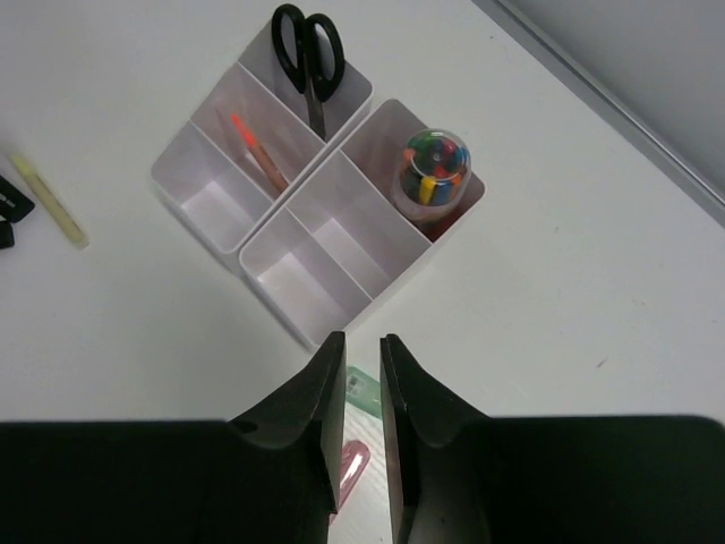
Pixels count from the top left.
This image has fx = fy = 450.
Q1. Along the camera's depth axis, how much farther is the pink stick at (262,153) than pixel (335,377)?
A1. 25.1 centimeters

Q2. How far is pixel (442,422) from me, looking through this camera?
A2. 7.6 centimeters

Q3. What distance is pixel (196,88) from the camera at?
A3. 43.5 centimeters

